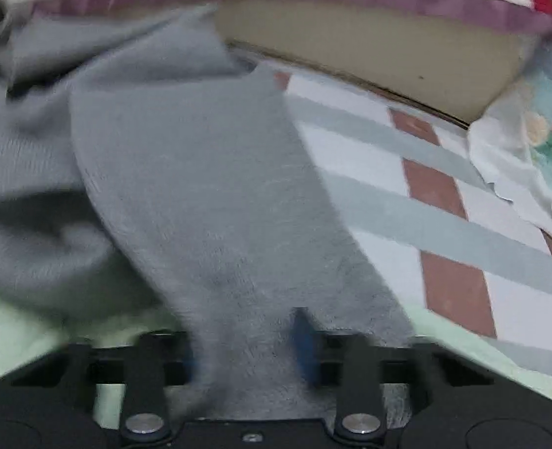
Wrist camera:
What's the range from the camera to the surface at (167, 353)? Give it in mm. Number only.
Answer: 81
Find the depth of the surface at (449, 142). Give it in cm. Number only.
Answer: 45
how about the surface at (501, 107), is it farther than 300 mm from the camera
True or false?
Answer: True.
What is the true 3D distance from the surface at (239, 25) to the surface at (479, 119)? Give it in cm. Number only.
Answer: 38
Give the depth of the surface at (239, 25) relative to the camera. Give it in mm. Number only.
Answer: 471
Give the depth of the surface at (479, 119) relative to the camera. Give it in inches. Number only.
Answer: 19
